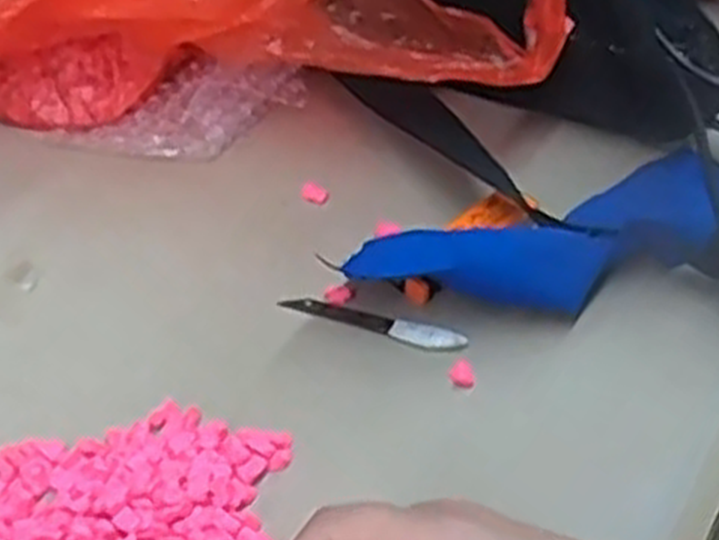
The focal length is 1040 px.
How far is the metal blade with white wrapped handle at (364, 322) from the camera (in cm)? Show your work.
Opposite edges: (279, 303), (467, 346)
Actual size ≈ 8.3 cm
Size in pixels = √((467 − 279)² + (346 − 303)²) = 193 px
Distance = focal length × actual size / size in pixels = 1040 × 8.3 / 193 = 44.7 cm
